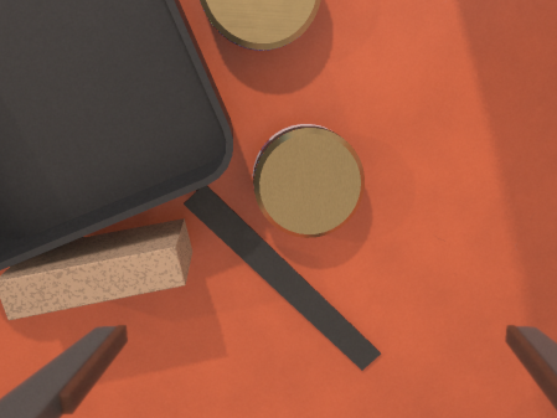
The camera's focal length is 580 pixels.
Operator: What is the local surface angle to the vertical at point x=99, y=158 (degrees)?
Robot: 90
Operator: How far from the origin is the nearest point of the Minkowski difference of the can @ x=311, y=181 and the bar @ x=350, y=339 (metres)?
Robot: 0.018
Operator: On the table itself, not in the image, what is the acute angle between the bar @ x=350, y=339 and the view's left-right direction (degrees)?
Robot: 46
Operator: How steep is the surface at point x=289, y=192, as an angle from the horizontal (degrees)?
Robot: 0
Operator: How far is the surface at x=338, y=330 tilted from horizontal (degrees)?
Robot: 0
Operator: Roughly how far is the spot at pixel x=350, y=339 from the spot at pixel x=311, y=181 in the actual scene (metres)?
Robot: 0.157
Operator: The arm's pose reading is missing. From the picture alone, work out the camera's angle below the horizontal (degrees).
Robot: 75
